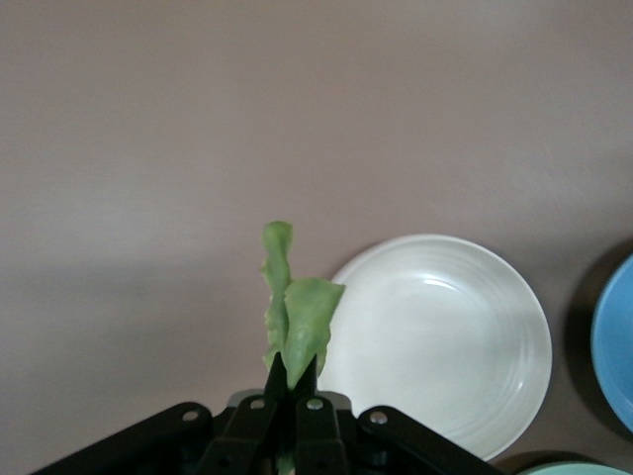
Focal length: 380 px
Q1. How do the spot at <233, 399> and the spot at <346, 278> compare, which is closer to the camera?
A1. The spot at <233, 399> sits closer.

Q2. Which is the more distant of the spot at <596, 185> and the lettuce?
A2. It's the spot at <596, 185>.

